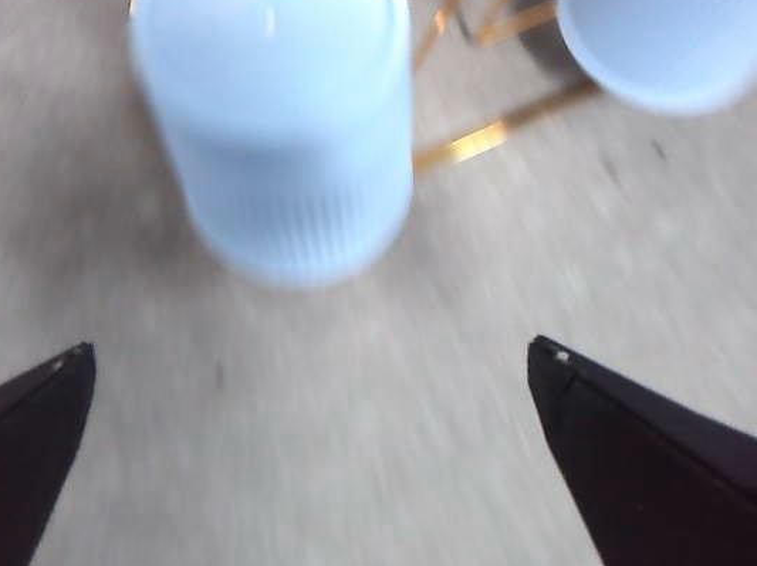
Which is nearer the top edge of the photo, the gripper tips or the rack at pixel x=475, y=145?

the rack at pixel x=475, y=145

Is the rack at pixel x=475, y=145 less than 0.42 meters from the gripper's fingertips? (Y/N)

Y

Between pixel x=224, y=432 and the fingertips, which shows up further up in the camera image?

the fingertips

